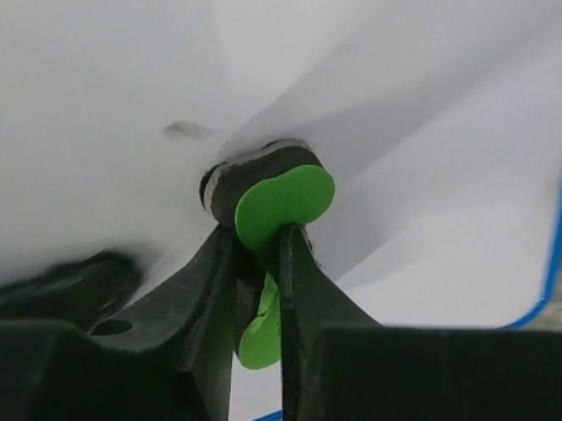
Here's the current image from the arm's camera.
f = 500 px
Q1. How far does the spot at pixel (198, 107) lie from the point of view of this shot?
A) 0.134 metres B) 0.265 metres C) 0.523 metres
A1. A

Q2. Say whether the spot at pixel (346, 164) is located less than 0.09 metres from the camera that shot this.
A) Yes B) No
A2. B

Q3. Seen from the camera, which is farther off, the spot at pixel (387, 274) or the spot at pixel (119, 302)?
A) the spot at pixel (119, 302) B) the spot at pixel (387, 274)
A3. B

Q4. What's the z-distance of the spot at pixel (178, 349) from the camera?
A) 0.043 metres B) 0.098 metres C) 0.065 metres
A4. C

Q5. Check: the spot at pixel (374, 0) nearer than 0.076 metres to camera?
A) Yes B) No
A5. B

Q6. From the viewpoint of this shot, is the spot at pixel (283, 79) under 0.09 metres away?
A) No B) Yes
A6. A

